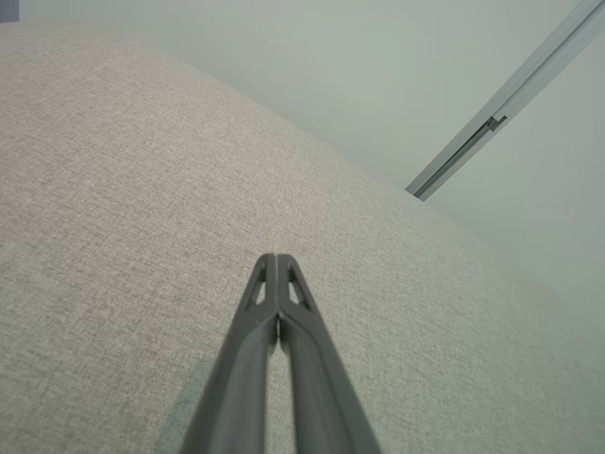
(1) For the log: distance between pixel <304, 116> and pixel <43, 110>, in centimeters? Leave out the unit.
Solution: 55.5
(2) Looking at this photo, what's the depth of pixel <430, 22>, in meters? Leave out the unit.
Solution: 0.572
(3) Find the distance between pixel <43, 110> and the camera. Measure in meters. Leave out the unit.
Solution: 0.197
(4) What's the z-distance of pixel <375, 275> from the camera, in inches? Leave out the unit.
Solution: 9.7
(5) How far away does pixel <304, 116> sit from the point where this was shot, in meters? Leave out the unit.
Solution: 0.696
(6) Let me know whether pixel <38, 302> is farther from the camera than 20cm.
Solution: no
